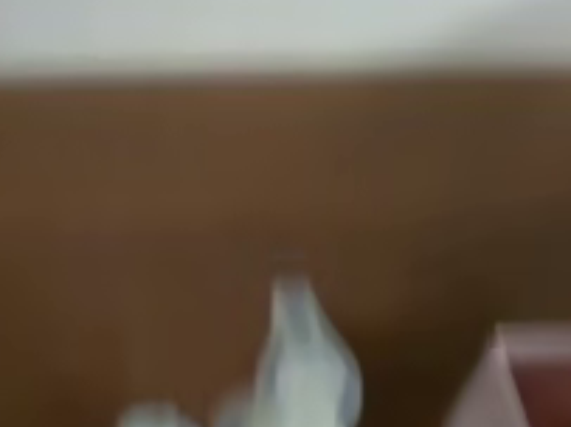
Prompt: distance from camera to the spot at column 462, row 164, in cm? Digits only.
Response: 64.0

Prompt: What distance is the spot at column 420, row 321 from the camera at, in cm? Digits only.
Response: 54.1

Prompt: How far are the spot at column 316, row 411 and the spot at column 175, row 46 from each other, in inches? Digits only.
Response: 16.5

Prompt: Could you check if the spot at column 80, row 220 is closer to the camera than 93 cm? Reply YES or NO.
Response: YES

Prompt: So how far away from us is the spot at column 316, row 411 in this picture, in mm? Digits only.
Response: 293

